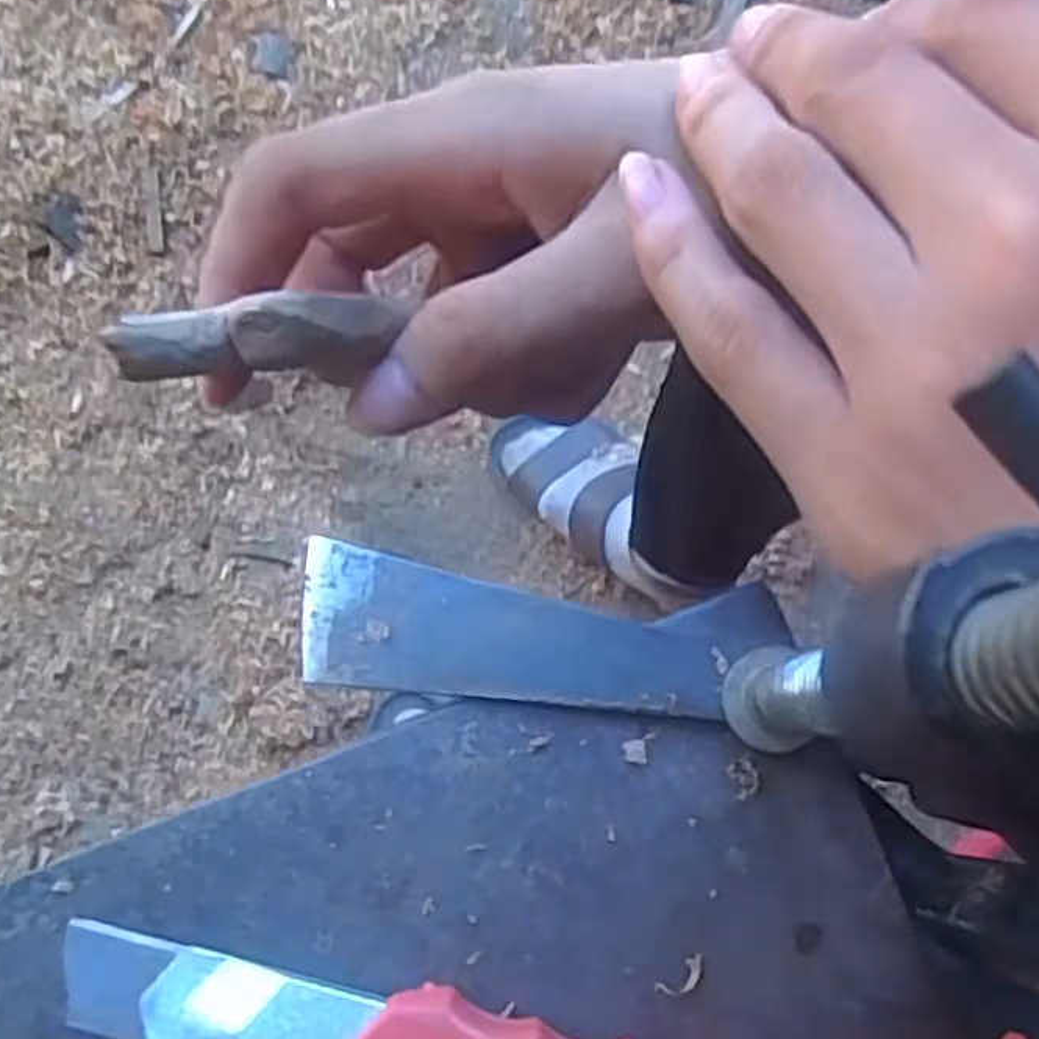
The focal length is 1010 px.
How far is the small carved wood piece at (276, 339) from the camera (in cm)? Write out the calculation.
Edge pixels: (101, 335), (396, 339)
Actual span ≈ 6.0 cm
Span in the image = √((396 − 101)² + (339 − 335)²) = 295 px
Depth = focal length × actual span ÷ span in the image = 1010 × 6.0 ÷ 295 = 20.5 cm
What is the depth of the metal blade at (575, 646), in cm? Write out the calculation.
Edge pixels: (303, 592), (791, 643)
Actual span ≈ 9.1 cm
Span in the image = √((791 − 303)² + (643 − 592)²) = 491 px
Depth = focal length × actual span ÷ span in the image = 1010 × 9.1 ÷ 491 = 18.7 cm
